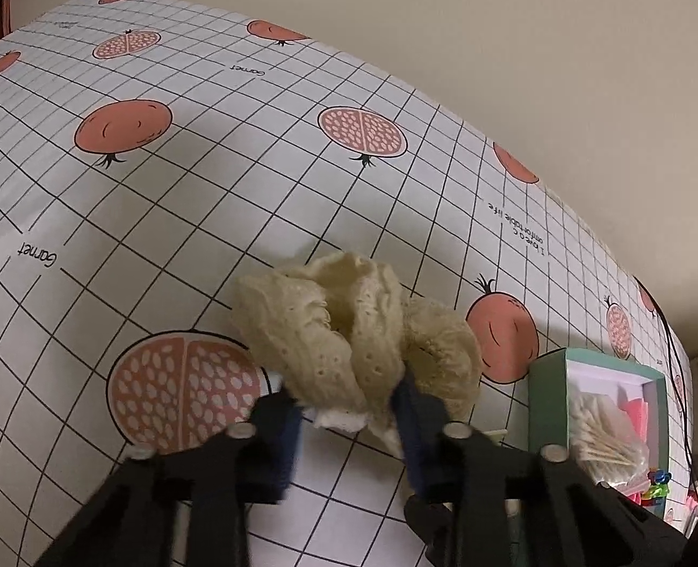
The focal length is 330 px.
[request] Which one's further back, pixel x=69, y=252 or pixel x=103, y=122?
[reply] pixel x=103, y=122
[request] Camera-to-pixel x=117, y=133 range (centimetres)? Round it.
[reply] 16 centimetres
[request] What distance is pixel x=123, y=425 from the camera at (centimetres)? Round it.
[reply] 10 centimetres
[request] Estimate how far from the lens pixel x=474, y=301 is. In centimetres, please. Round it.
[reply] 20 centimetres
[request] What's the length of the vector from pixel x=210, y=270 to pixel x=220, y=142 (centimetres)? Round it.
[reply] 9 centimetres
